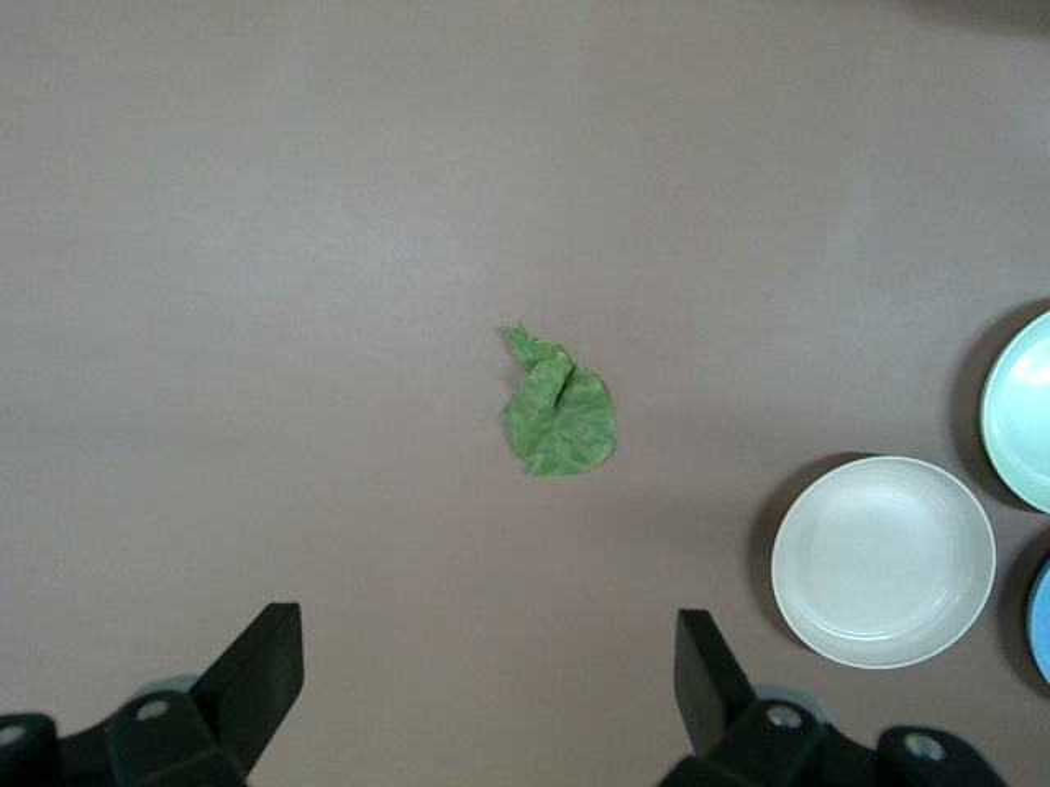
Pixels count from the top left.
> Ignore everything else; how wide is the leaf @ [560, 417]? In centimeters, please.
About 9.1 cm across.
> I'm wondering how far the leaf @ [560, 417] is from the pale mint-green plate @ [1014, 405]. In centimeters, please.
Straight line: 41.0 cm.
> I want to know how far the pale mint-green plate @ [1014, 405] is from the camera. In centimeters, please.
That's 56.9 cm.
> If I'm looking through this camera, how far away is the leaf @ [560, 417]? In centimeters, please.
Maybe 58.2 cm.
